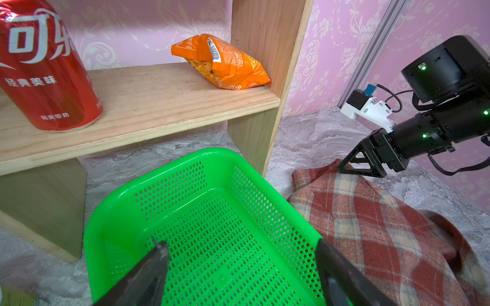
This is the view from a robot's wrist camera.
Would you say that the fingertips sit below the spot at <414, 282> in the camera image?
no
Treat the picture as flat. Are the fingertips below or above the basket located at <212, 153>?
below
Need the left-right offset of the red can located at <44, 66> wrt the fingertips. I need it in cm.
17.4 centimeters to the left
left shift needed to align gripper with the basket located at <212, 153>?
yes
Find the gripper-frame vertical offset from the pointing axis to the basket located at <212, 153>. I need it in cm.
8.3 centimeters down
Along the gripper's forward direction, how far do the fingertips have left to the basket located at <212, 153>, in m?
0.262 meters
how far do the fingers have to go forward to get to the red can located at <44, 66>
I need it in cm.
10.3 centimeters
